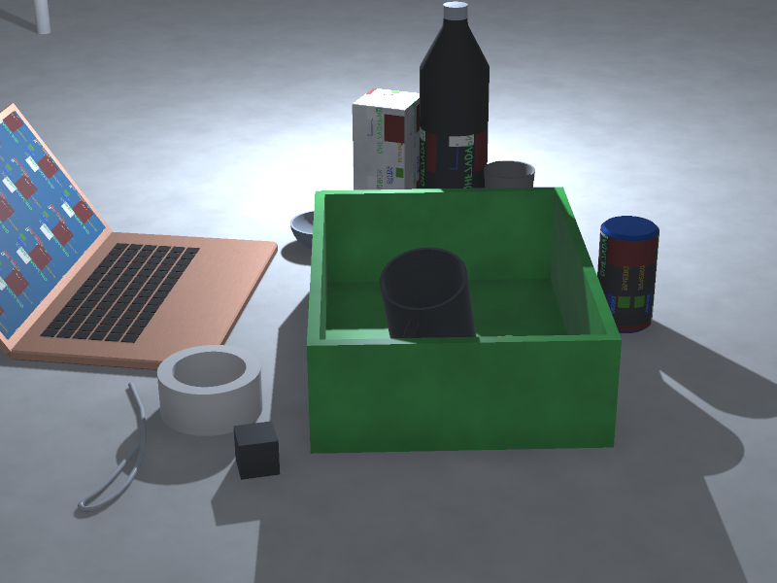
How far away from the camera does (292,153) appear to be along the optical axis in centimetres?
215.9

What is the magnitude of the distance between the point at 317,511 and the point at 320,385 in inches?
4.96

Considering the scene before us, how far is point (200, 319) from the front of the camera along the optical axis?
1620 millimetres

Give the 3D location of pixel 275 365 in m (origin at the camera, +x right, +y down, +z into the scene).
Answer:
(-0.125, 0.082, 1.543)

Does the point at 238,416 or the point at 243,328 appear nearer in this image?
the point at 238,416

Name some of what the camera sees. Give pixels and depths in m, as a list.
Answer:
- block (256, 450): 1.329 m

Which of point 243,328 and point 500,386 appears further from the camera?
point 243,328

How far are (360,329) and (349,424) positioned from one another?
0.856 ft

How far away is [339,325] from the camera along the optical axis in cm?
162.4

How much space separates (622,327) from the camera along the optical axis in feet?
5.249

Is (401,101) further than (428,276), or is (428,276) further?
(401,101)

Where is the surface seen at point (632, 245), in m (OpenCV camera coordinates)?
(0.271, -0.051, 1.555)

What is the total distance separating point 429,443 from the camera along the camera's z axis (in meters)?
1.379

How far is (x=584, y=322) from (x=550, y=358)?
0.153 metres

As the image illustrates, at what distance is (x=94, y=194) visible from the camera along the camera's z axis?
2.007 meters

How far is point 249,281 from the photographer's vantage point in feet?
5.618

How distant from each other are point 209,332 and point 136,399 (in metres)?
0.152

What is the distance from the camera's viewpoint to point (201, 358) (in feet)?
4.832
